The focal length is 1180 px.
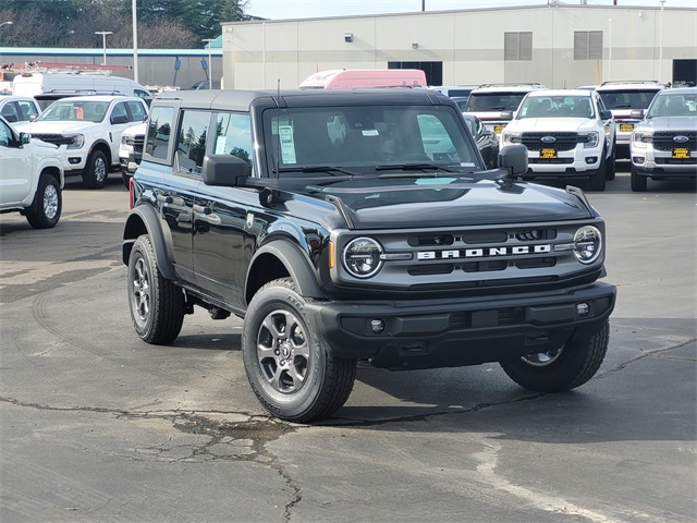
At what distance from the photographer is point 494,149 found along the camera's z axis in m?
11.0

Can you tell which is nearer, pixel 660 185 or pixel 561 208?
pixel 561 208

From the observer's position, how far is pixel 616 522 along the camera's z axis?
5008 millimetres

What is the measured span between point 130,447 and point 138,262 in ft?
9.87

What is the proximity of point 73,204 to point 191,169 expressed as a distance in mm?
13047

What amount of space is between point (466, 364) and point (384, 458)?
776 mm

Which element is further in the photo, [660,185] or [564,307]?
[660,185]

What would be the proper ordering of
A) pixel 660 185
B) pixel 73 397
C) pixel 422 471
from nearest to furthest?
pixel 422 471
pixel 73 397
pixel 660 185

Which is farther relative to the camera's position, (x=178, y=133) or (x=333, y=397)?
(x=178, y=133)

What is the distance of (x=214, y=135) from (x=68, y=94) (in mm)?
23032

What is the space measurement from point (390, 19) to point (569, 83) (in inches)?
368

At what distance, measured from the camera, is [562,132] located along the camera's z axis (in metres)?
21.8

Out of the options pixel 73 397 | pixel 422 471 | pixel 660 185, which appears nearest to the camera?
pixel 422 471

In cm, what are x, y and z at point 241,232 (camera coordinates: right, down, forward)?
(-66, -18, 726)

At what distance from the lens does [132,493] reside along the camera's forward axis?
17.9 ft

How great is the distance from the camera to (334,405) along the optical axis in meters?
6.47

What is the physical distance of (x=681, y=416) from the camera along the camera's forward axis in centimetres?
679

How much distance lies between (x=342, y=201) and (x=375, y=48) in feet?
176

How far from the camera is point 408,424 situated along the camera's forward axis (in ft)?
21.9

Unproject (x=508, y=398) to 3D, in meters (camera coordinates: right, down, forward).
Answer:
(0.98, 0.84, 7.27)

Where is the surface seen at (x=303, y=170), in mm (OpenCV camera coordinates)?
(-285, -574, 7438)

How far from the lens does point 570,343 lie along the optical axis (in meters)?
7.14

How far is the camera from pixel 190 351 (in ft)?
28.7
